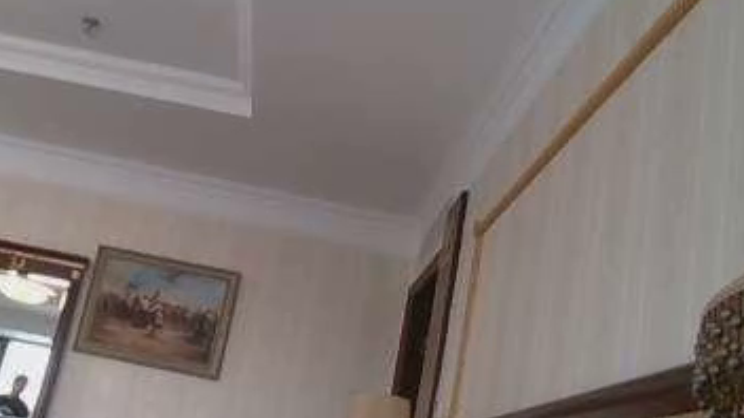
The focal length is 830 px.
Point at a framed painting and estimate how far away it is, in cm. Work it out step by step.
Position in the image: (159, 311)
Endpoints: (87, 297), (228, 326)
Apparent span = sqrt((228 - 87)**2 + (326 - 297)**2) = 144 px
Real span ~ 77.1 cm
Depth = focal length * real span / apparent span = 830 * 77.1 / 144 = 444.4 cm
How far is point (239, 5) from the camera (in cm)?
309.7
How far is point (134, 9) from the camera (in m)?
3.28
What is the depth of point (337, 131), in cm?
373.6
